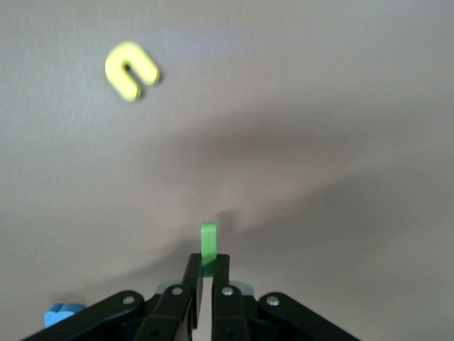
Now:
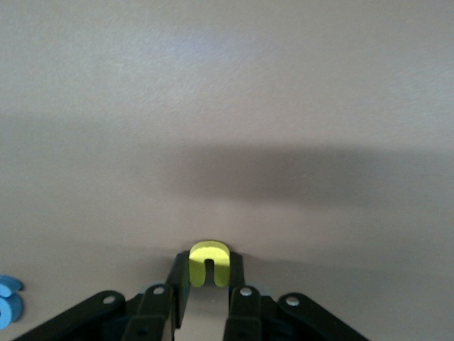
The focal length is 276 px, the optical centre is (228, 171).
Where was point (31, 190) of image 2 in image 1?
out of view
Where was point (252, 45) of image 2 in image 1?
out of view
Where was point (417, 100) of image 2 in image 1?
out of view
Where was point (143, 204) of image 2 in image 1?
[34, 41]
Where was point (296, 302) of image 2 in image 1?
on the gripper
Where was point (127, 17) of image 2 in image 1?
out of view
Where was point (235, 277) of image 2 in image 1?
on the gripper
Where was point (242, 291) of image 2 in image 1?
on the gripper
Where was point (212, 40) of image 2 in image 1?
out of view
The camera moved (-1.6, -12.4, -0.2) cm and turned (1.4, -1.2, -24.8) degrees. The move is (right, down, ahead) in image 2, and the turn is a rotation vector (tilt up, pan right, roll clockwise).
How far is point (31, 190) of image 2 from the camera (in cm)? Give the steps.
In image 1: out of view, so can't triangulate
Depth: about 15.7 cm
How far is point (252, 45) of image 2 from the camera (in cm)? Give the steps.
In image 1: out of view, so can't triangulate
Depth: about 13.7 cm
